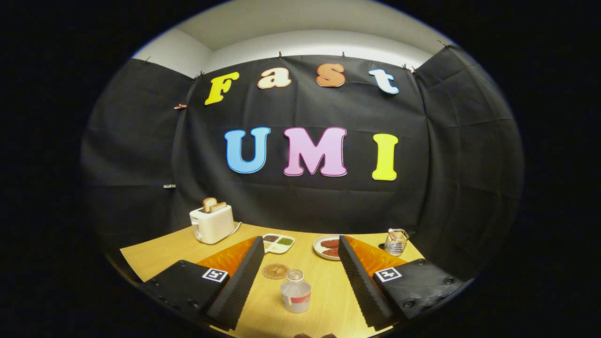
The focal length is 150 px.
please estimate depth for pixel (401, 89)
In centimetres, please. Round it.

73

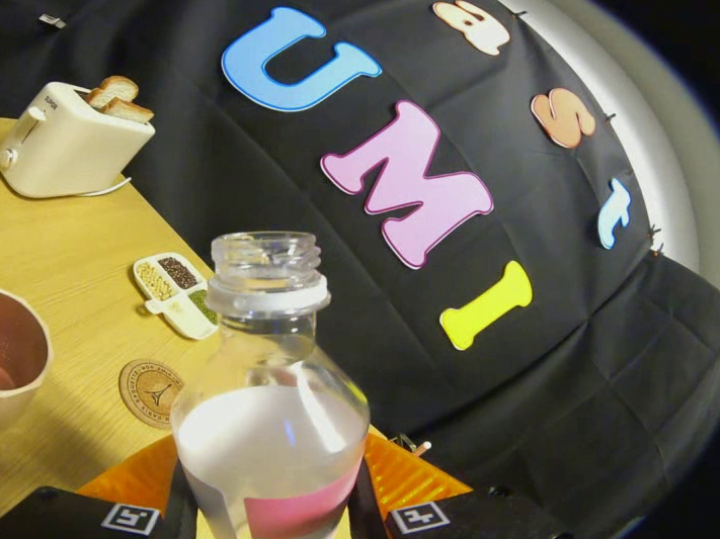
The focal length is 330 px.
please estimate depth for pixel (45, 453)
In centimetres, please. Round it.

11

